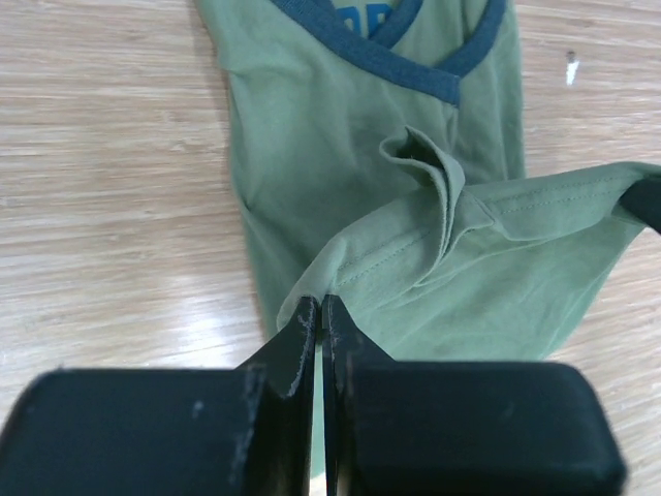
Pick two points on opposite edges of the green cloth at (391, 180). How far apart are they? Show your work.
True span ≈ 20.2 cm
Opposite edges: (232, 180), (636, 180)
Apparent span = 636 - 232 = 404 px
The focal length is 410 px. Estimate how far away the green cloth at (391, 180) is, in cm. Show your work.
Distance = focal length · true span / apparent span = 410 · 20.2 / 404 = 20.5 cm
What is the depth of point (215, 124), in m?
0.226
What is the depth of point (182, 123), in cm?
21.9
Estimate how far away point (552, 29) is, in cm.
29.9
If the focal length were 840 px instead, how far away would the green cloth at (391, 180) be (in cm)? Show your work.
Distance = focal length · true span / apparent span = 840 · 20.2 / 404 = 42.0 cm
